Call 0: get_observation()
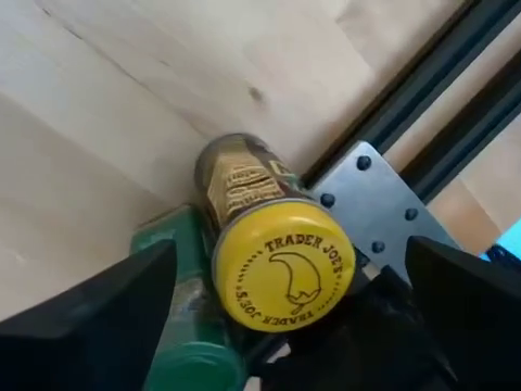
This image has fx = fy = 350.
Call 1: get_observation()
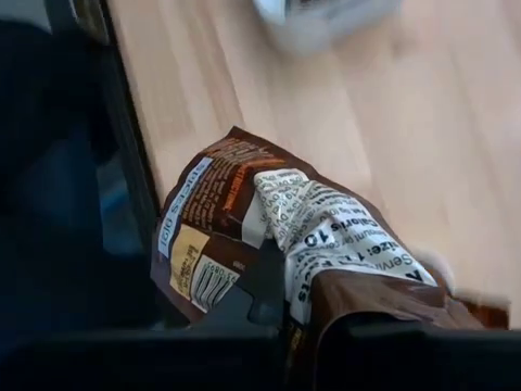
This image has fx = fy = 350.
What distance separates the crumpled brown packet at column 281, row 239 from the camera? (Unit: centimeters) ~9.8 centimetres
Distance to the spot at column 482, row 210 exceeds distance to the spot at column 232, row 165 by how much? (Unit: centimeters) ~16.7 centimetres
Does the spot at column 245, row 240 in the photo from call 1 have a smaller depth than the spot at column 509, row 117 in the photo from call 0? Yes
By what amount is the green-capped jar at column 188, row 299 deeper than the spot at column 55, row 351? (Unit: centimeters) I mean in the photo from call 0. ~9.1 centimetres
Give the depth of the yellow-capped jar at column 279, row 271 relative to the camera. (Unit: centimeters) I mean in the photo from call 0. ~12.2 centimetres
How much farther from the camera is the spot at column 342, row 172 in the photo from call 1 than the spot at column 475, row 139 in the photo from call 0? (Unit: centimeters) 8.0 centimetres
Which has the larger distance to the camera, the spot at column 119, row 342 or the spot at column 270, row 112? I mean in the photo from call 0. The spot at column 270, row 112
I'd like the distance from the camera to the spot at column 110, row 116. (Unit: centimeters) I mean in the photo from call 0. ~18.6 centimetres
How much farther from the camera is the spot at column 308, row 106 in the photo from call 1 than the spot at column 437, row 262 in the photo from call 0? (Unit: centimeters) 22.0 centimetres
